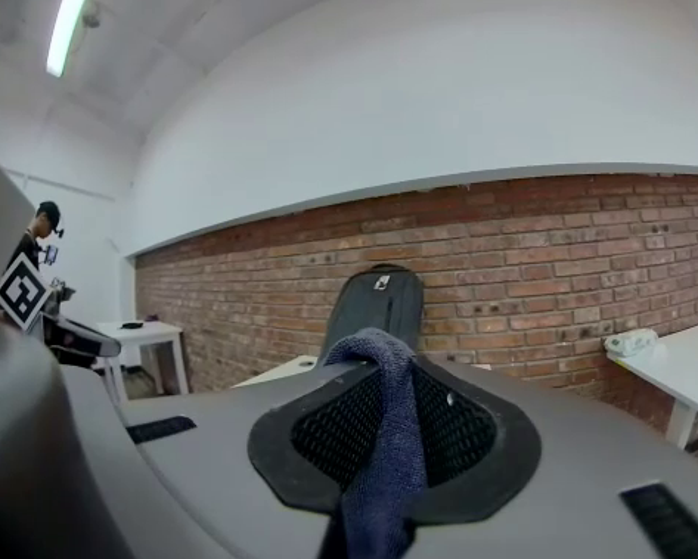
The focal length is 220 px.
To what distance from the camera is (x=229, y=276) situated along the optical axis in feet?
4.347

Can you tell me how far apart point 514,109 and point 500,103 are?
5.1 cm

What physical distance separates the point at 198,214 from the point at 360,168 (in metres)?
1.101

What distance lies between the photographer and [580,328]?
1.702 ft

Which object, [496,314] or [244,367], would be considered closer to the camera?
[496,314]

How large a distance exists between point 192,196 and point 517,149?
1764 millimetres

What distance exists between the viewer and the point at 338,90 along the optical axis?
2.577 feet

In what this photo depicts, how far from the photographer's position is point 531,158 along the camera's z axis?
1.561 ft

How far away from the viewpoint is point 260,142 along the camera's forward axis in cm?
100.0

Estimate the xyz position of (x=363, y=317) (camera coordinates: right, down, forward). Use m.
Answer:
(0.043, 0.116, 0.677)

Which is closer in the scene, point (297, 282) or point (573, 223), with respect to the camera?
point (573, 223)

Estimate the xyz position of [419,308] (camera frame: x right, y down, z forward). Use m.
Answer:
(0.217, 0.096, 0.674)

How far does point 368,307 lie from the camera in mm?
699

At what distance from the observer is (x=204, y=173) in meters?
1.255

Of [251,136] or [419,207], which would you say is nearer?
[419,207]

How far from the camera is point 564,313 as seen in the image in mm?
549

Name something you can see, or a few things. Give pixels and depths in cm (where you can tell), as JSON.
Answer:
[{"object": "backpack", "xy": [377, 298], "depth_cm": 71.3}, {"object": "cloth", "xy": [382, 465]}]

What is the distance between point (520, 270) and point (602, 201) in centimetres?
43.5
